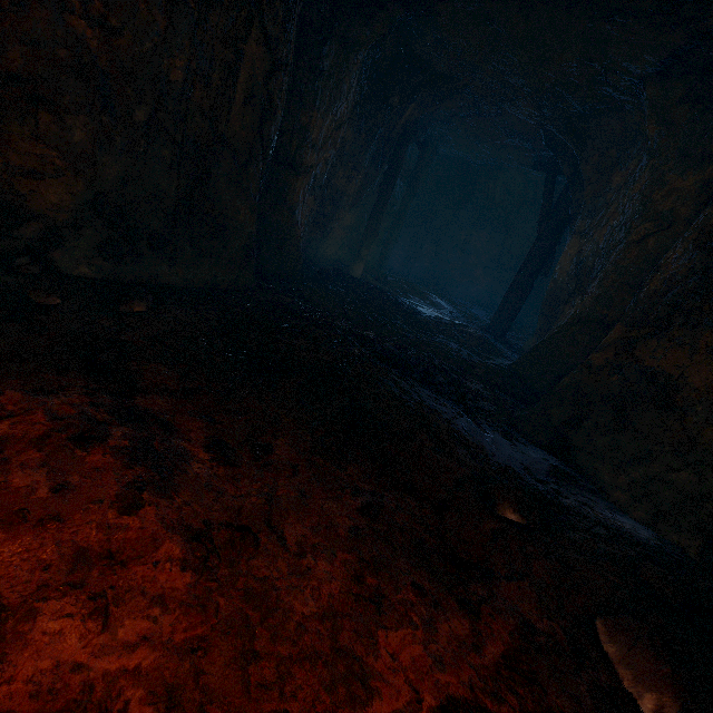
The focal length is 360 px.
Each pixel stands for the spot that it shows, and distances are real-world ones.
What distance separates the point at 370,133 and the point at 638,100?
4.69 metres

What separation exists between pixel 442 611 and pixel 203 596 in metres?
1.06

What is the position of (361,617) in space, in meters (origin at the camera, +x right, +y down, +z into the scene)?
(0.02, 1.08, 1.47)

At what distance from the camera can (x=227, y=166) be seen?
13.8 ft

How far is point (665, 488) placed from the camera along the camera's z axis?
2875mm

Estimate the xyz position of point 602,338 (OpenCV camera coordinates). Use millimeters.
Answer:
(3270, -245, 4746)

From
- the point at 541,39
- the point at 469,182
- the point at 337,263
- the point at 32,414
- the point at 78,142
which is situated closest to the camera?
the point at 32,414

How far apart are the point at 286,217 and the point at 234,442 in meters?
4.55

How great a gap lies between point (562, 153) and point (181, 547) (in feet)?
31.7

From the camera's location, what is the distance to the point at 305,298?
5.83m

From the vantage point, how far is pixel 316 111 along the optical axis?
18.1 feet

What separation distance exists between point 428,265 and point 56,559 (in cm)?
1411

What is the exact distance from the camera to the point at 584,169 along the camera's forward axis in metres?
6.96

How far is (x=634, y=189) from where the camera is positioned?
17.2 ft

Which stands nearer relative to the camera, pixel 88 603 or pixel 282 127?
pixel 88 603

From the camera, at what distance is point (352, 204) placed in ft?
29.8

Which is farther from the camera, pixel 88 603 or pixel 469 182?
pixel 469 182

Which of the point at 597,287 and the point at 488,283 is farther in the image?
the point at 488,283

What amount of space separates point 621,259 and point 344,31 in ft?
17.0

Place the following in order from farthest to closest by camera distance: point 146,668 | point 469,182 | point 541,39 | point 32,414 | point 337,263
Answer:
1. point 469,182
2. point 337,263
3. point 541,39
4. point 32,414
5. point 146,668

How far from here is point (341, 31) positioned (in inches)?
209

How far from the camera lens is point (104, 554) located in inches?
51.4

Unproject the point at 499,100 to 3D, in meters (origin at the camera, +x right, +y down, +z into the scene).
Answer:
(2.94, -5.25, 7.32)
